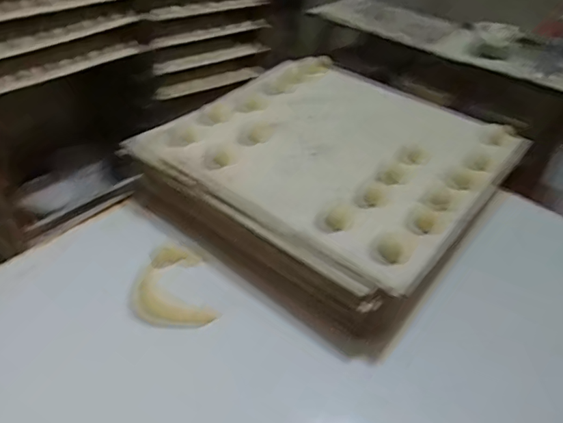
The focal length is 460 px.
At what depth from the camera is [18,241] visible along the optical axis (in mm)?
1570

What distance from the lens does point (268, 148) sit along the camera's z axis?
892 millimetres

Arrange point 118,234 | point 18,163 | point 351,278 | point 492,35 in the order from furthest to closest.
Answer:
point 18,163
point 492,35
point 118,234
point 351,278

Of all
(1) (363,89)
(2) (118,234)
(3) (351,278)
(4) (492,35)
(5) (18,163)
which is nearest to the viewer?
(3) (351,278)

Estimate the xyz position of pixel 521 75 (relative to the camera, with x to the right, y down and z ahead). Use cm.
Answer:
(87.0, -49.2, 167.3)

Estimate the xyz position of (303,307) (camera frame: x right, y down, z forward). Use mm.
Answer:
(37, 166, 799)

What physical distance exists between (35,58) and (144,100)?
479 millimetres

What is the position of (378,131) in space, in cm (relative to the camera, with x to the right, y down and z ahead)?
(22.3, -18.4, 105.6)

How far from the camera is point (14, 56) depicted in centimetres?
135.8

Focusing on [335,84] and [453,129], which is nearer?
[453,129]

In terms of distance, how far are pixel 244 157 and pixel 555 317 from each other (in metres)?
0.872

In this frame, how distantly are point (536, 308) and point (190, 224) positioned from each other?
87.1cm

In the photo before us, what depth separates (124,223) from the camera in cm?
91.7

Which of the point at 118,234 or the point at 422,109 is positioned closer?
the point at 118,234

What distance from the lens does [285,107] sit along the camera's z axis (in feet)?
3.420

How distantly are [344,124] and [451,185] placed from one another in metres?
0.303

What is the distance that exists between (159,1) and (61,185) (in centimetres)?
90.7

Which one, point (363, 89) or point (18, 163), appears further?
point (18, 163)

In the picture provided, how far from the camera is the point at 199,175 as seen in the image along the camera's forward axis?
2.729ft

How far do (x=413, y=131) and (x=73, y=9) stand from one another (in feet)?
3.532

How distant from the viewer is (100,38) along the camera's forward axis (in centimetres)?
149.4

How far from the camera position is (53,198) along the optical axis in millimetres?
2043

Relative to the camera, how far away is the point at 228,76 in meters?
1.838
